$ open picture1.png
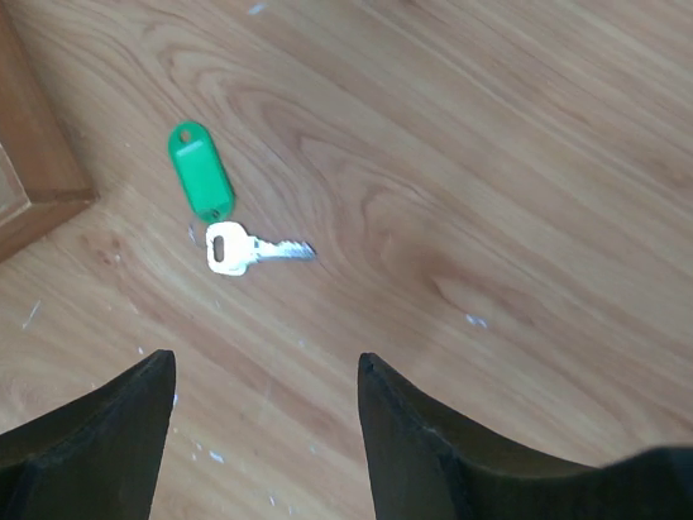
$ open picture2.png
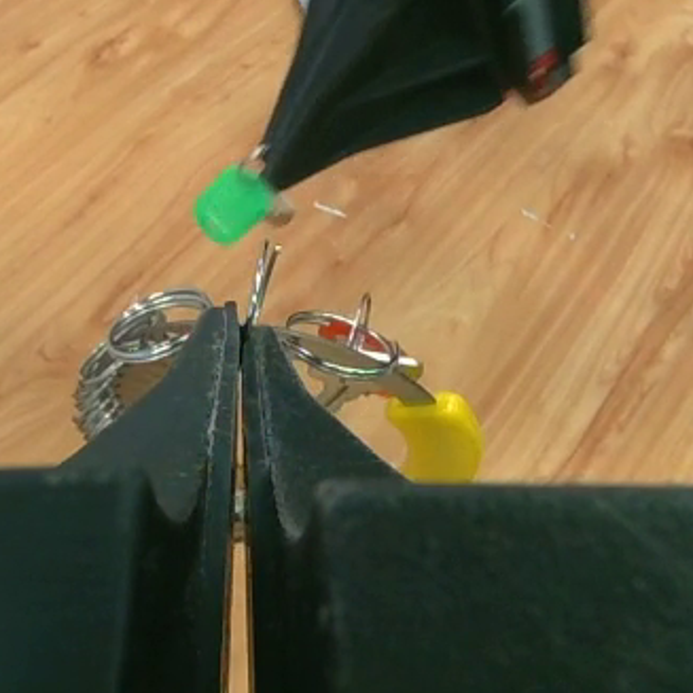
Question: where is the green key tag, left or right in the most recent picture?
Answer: Left.

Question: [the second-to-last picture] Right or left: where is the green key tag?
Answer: Left.

